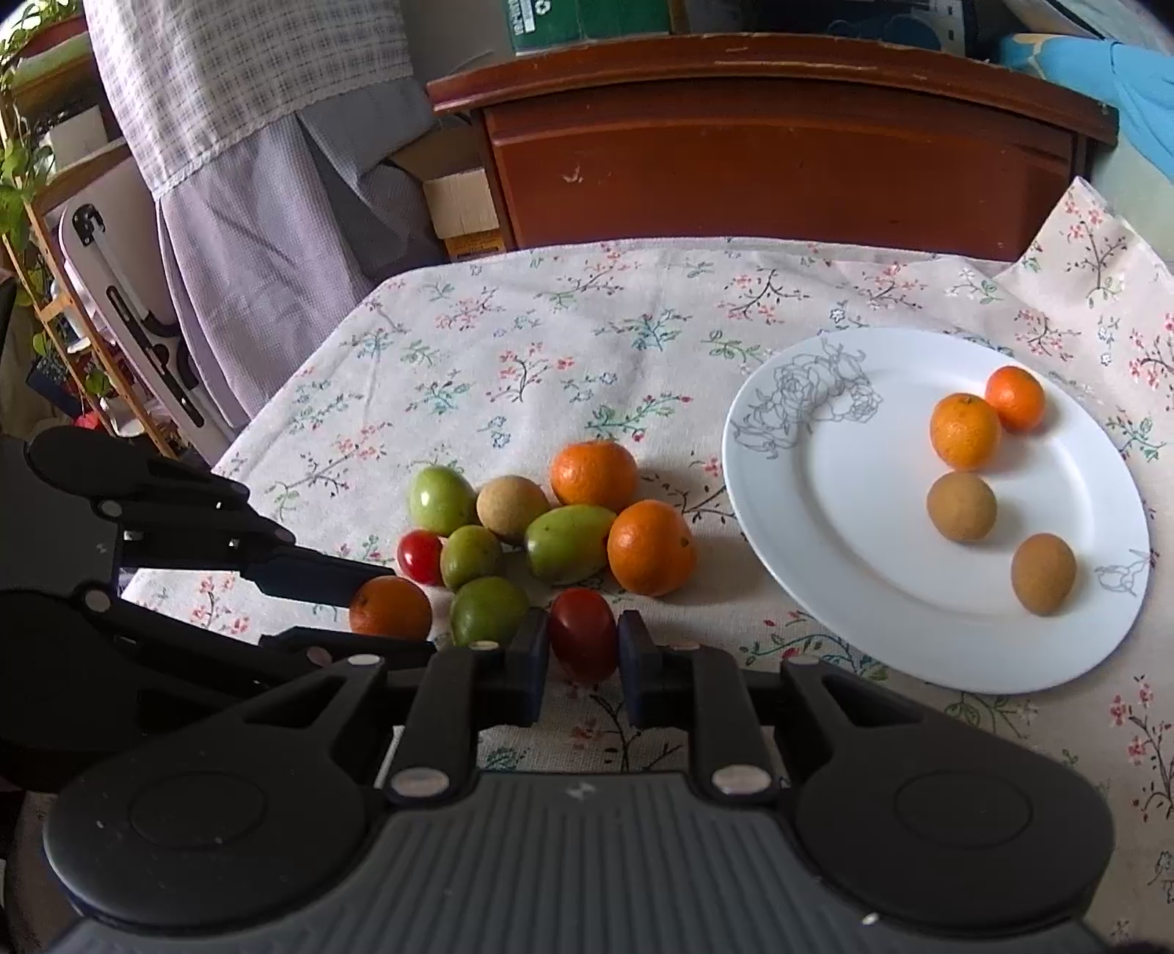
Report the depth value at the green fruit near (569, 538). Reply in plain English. The camera is separated from the green fruit near (569, 538) by 19.0 cm.
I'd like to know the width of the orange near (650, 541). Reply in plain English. A grasp on the orange near (650, 541) requires a jaw opening of about 2.9 cm.
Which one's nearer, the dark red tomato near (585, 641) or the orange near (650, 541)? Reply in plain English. Looking at the dark red tomato near (585, 641) and the orange near (650, 541), the camera sits closer to the dark red tomato.
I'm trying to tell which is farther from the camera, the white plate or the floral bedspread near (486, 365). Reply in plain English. Comparing the white plate with the floral bedspread, the object at greater depth is the floral bedspread.
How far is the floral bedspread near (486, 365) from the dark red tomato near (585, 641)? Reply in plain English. As the crow flies, the floral bedspread near (486, 365) to the dark red tomato near (585, 641) is 22.5 cm.
